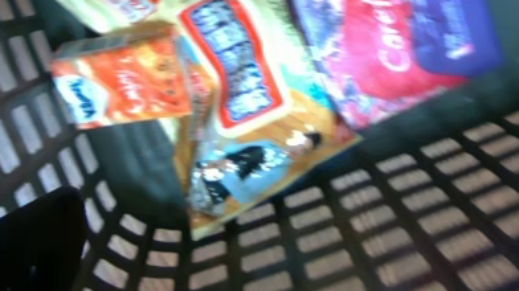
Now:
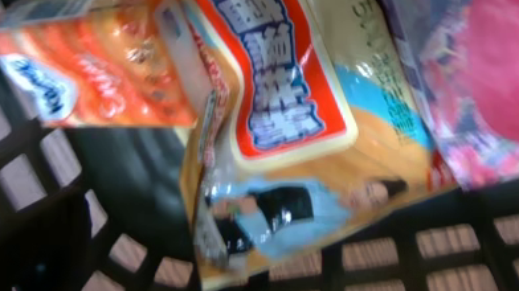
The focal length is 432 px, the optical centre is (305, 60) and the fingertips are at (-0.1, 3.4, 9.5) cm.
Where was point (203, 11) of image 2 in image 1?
[194, 41]
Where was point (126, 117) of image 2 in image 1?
[143, 112]
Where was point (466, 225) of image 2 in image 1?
[360, 169]
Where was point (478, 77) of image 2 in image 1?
[352, 62]
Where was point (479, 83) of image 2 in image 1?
[353, 66]
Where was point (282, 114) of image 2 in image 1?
[247, 95]
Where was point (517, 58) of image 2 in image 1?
[369, 51]
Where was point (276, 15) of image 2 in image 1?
[242, 38]
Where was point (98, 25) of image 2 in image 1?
[136, 50]
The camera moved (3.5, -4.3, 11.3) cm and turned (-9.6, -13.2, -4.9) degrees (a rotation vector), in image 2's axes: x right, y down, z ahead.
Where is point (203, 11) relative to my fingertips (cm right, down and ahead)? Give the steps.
In image 1: (194, 41)
Lens distortion: small
With the camera's turn undone = (194, 41) rotated by (9.6, 13.2, 4.9) degrees = (300, -36)
Disparity in x = 300 - 203 = 97 px
Pixels from centre = 300 - 305 = -5 px
Depth = (focal length * move right - pixels from centre * move ahead) / disparity = (432 * 3.5 - (-5) * 11.3) / 97 = (1512 - (-56.5)) / 97 = 1568.5 / 97 = 16.2 cm
Right of the camera = (x - centre x) * depth / focal length = (203 - 305) * 16.2 / 432 = -3.8 cm
Down from the camera = (y - centre y) * depth / focal length = (11 - 60) * 16.2 / 432 = -1.8 cm
Offset = (right, down, depth) - fingertips = (-3.8, -1.8, 16.2) - (-0.1, 3.4, 9.5) = (-3.7, -5.2, 6.7) cm
Is that point where the fingertips would close? no
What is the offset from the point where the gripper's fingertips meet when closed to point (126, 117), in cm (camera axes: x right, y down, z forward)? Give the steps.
In image 1: (143, 112)
Lens distortion: small
With the camera's turn undone = (143, 112) rotated by (9.6, 13.2, 4.9) degrees = (249, 29)
Disparity in x = 249 - 126 = 123 px
Pixels from centre = 249 - 305 = -56 px
Depth = (focal length * move right - pixels from centre * move ahead) / disparity = (432 * 3.5 - (-56) * 11.3) / 123 = (1512 - (-632.8)) / 123 = 2144.8 / 123 = 17.4 cm
Right of the camera = (x - centre x) * depth / focal length = (126 - 305) * 17.4 / 432 = -7.2 cm
Down from the camera = (y - centre y) * depth / focal length = (117 - 60) * 17.4 / 432 = 2.3 cm
Offset = (right, down, depth) - fingertips = (-7.2, 2.3, 17.4) - (-0.1, 3.4, 9.5) = (-7.1, -1.1, 7.9) cm
Is that point where the fingertips would close? no
